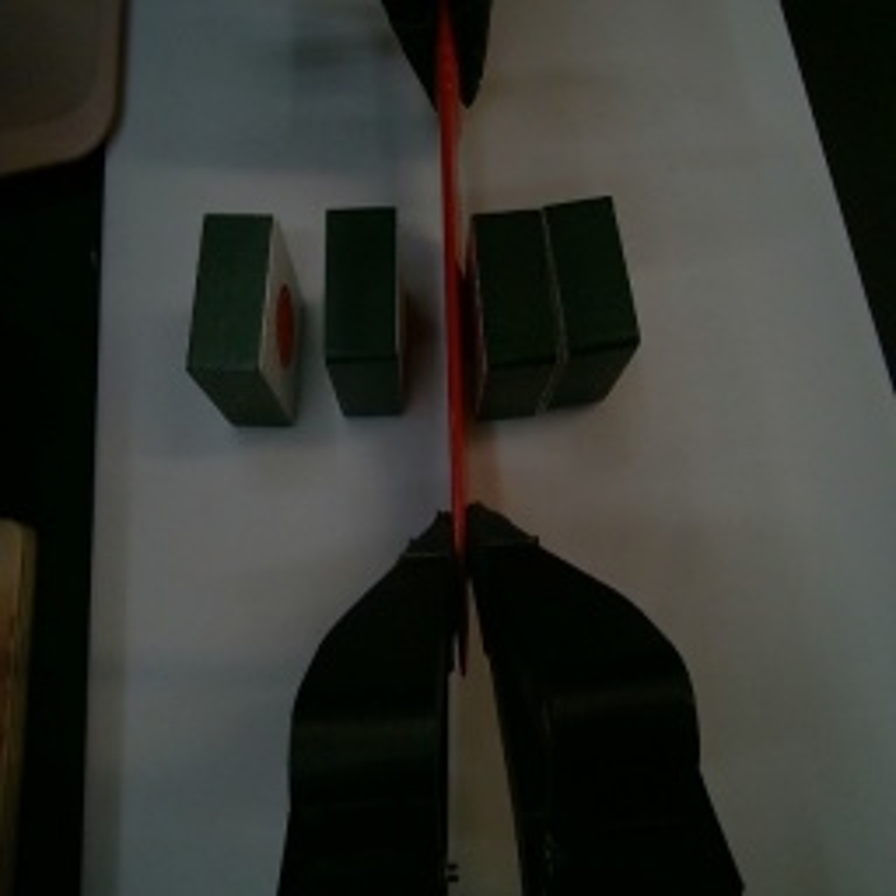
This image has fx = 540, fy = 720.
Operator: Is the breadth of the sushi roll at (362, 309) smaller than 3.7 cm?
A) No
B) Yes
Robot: B
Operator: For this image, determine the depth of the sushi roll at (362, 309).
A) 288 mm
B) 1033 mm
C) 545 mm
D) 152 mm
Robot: D
